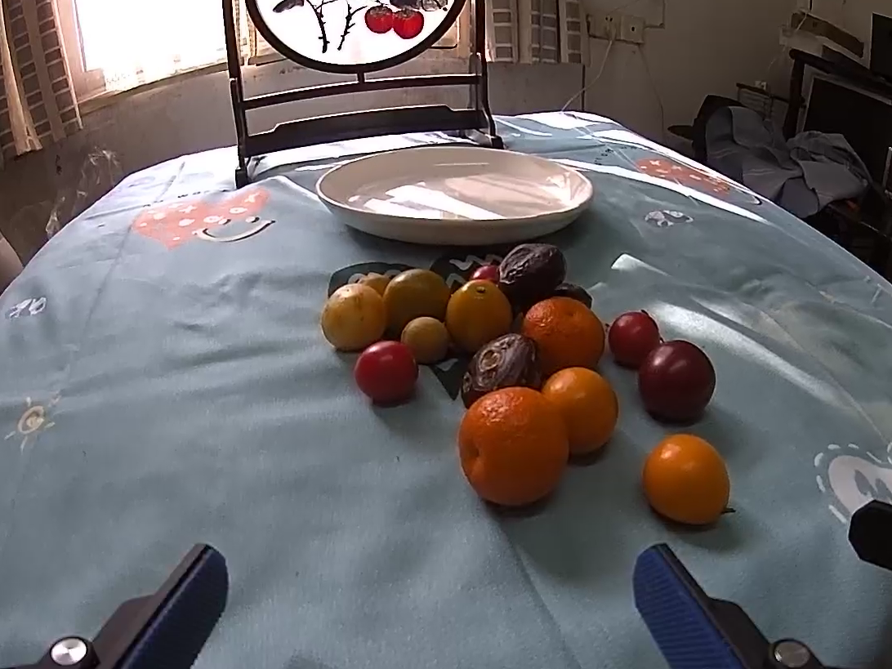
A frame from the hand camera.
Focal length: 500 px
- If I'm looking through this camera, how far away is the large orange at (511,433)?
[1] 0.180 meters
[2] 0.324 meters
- 1
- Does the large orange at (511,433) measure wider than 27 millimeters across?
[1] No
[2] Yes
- 2
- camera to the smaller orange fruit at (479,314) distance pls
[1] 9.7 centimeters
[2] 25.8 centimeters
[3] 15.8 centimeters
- 2
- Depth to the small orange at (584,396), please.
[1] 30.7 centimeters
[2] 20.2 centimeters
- 2
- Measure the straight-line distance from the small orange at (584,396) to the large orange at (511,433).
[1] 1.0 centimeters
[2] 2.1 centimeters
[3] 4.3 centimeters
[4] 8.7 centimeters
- 3
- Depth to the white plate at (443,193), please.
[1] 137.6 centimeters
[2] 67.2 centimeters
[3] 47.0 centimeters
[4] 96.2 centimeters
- 3
